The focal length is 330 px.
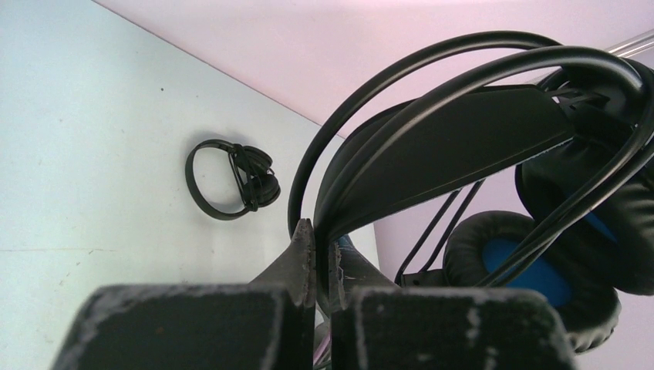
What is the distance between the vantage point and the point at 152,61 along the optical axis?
0.579 meters

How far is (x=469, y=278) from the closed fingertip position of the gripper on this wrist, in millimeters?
123

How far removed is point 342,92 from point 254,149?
11.63 inches

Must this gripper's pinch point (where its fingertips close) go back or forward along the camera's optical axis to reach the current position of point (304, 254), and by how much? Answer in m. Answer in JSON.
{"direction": "back", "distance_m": 0.050}

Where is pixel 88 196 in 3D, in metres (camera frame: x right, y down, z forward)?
(-0.325, 0.015, 0.443)

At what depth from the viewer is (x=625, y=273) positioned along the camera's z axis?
203mm

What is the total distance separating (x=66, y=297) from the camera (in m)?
0.395

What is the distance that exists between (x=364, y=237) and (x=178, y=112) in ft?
1.963

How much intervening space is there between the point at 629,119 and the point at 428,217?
84.8 cm

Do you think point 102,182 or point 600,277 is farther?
point 102,182

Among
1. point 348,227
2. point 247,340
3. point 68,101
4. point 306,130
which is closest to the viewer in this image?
point 247,340

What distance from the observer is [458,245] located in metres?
0.230

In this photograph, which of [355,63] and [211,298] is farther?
[355,63]

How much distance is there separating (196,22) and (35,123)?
0.995 feet

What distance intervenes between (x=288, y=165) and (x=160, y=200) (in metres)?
0.326

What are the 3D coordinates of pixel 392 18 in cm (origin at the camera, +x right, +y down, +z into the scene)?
(11.8, -31.4, 62.0)

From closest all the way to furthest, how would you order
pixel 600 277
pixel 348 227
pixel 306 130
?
1. pixel 348 227
2. pixel 600 277
3. pixel 306 130

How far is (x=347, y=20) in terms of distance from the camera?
0.614 metres

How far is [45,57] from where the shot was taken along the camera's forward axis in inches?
17.69

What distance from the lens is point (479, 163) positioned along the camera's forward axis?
0.116 m

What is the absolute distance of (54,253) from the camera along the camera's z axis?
39.8cm

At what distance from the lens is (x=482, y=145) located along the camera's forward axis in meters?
0.119

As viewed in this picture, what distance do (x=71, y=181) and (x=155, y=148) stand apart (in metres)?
0.132

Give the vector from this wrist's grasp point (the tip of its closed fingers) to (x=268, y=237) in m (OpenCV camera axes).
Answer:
(-0.123, 0.087, 0.526)

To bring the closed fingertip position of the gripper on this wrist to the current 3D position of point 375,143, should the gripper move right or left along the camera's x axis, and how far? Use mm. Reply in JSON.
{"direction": "right", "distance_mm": 18}

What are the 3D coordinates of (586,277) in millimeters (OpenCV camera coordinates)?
(172, 61, 220)

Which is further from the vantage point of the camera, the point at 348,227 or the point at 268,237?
the point at 268,237
